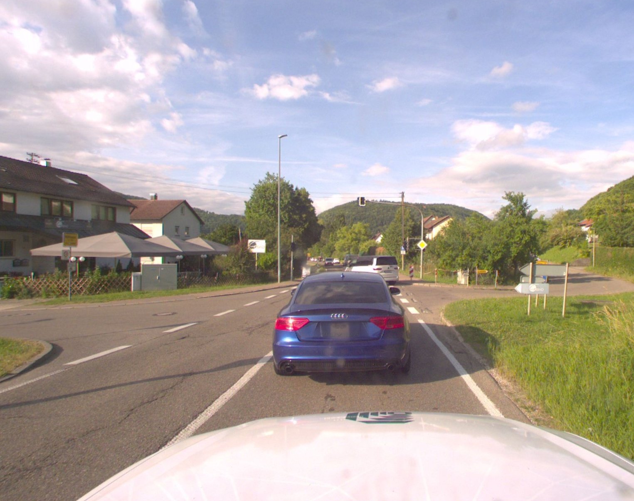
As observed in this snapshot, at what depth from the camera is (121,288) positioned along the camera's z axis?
24.6 m

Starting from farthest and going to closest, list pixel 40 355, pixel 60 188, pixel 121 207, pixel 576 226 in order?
pixel 576 226 → pixel 121 207 → pixel 60 188 → pixel 40 355

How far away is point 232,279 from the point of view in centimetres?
2864

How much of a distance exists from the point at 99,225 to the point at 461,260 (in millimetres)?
31770

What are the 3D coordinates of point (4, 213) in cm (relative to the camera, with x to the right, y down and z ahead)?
(-2145, -248, 3177)

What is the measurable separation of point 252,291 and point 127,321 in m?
10.4

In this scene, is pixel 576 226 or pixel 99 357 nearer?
pixel 99 357

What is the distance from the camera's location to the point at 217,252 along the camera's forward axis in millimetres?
37147

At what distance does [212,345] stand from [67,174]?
4159 cm

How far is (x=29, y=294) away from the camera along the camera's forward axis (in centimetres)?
2419

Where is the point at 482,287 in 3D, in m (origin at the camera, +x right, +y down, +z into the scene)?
(10.53, 2.33, 24.04)

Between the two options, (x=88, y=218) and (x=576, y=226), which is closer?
(x=88, y=218)

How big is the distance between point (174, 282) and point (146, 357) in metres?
18.5

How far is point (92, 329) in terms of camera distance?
11787 mm

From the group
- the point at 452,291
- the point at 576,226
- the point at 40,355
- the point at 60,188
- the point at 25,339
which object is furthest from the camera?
the point at 576,226

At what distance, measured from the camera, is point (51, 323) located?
1371 centimetres

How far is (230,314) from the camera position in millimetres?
13387

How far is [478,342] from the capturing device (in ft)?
23.5

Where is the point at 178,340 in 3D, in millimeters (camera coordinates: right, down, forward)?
(-2824, 1879, 8966)

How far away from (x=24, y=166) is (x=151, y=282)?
22.3m

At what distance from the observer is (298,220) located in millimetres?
70464

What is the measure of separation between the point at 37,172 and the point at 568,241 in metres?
69.9

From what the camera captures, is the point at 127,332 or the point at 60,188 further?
the point at 60,188
